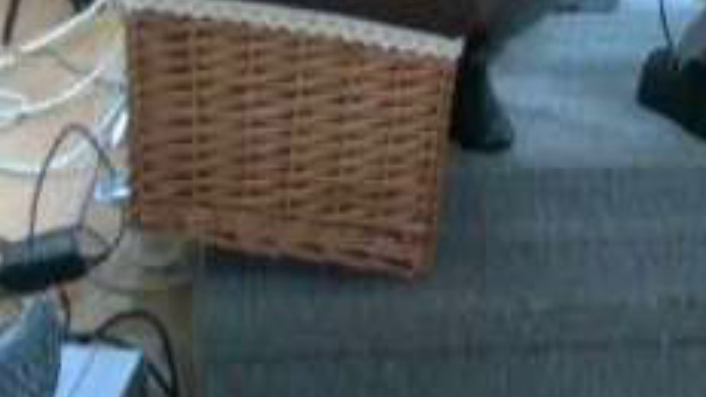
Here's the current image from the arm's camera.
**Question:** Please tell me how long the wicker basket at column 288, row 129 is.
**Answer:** Approximately 28.8cm.

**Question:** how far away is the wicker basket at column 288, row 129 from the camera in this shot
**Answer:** Approximately 91.2cm.

